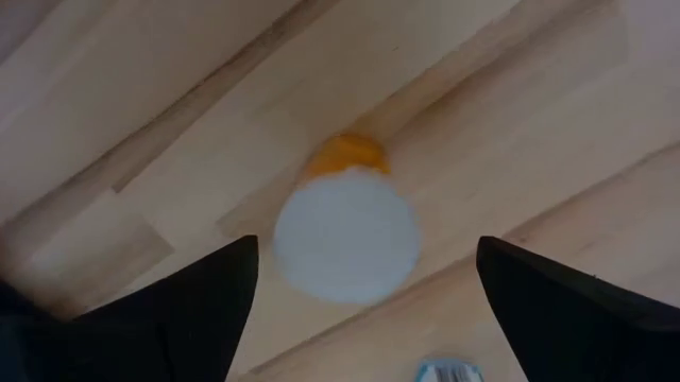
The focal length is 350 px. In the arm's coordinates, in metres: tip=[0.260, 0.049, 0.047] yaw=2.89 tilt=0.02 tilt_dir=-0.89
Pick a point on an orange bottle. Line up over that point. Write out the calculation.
Orange bottle: at (347, 228)
Spot straight below the gripper: (374, 253)
Offset right in the image ~ -0.008 m
Offset up in the image ~ 0.011 m
Image right, in the arm's axes = (cos(yaw), sin(yaw)) = (cos(2.89), sin(2.89)) = (-0.969, 0.249)
Image up, in the arm's axes = (-sin(yaw), cos(yaw)) = (-0.249, -0.969)
Move = offset right * image right + offset up * image up = -0.008 * (-0.969, 0.249) + 0.011 * (-0.249, -0.969) = (0.005, -0.013) m
Goal = tip + move = (0.260, 0.049) + (0.005, -0.013) = (0.265, 0.036) m
Length of the move = sqrt(0.005**2 + (-0.013)**2) = 0.014 m
Lined up already (within 0.02 m)? 0.014 < 0.02, so yes
